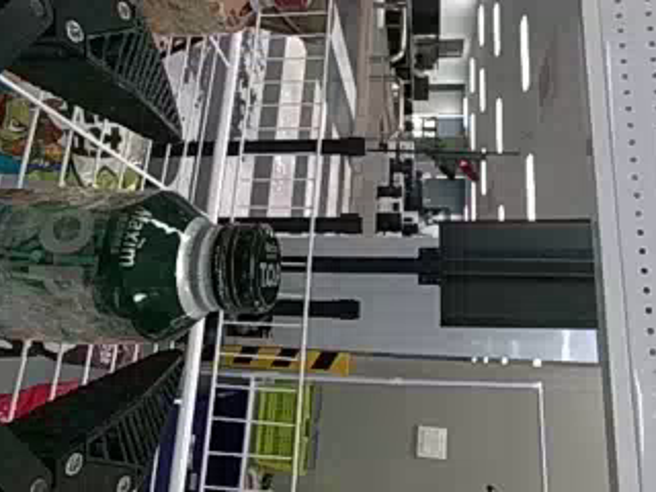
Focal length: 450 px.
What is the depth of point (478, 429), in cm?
184.7
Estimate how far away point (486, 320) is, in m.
1.344
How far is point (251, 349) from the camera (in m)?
2.085
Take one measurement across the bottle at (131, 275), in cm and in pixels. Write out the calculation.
Actual span ≈ 5.8 cm
Edge pixels: (131, 193), (131, 341)
Span in pixels = 341 - 193 = 148 px
